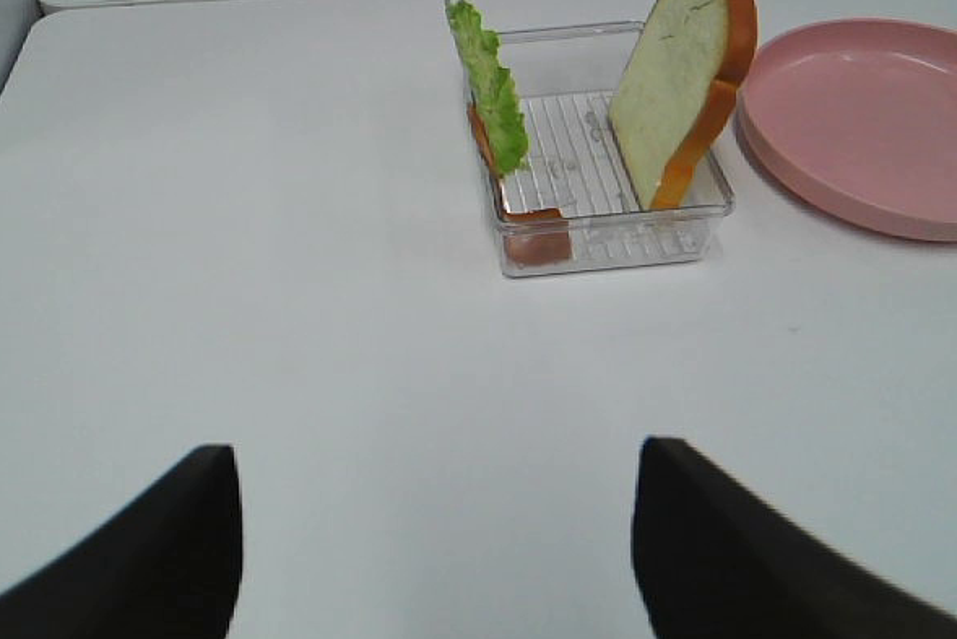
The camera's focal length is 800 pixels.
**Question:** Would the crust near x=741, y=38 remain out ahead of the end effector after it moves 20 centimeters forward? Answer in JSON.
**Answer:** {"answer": true}

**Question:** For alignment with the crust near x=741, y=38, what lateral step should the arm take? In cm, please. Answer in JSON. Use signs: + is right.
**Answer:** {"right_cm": 16.3}

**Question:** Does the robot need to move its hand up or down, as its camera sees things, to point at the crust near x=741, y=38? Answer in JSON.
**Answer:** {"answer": "up"}

